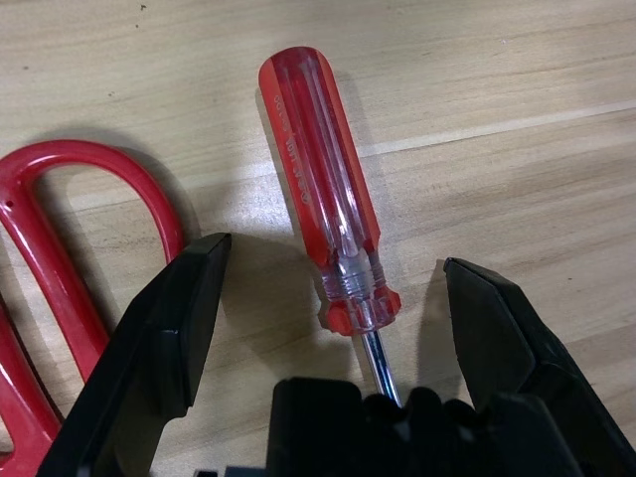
Input: Are the camera and the point at x=162, y=75 separated by more than 0.078 m?
Output: Yes.
Input: Okay, the point at x=84, y=29 versus the point at x=108, y=417: which one's closer to the camera? Answer in a sentence.
Output: Comparing the point at x=84, y=29 and the point at x=108, y=417, the smaller distance from the camera belongs to the point at x=108, y=417.
Input: I'd like the distance from the camera to the point at x=307, y=321. [meters] Answer in a sentence.
Output: The camera is separated from the point at x=307, y=321 by 0.132 m.
Input: Say how far the point at x=42, y=18 is from the point at x=67, y=216. [meters] Answer in a sentence.
Output: The estimated distance from the point at x=67, y=216 to the point at x=42, y=18 is 0.071 m.
Input: Report the depth value at the point at x=67, y=216. [meters] Answer in a sentence.
Output: Looking through the camera, the point at x=67, y=216 is about 0.132 m away.
Input: The point at x=42, y=18 — depth? [meters] Answer in a sentence.
Output: In camera coordinates, the point at x=42, y=18 has a depth of 0.136 m.
